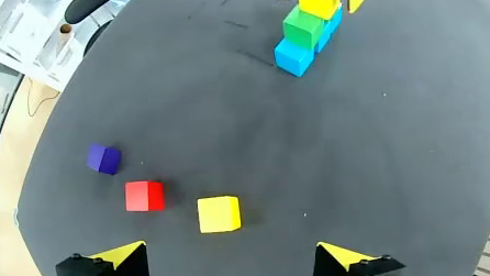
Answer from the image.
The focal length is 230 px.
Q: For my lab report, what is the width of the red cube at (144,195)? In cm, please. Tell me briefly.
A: The red cube at (144,195): about 2.8 cm.
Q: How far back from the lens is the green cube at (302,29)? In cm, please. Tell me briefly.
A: I'd say 17.2 cm.
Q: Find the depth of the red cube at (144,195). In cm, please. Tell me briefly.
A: Maybe 21.6 cm.
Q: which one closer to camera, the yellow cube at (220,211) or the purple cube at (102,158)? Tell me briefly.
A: That would be the yellow cube.
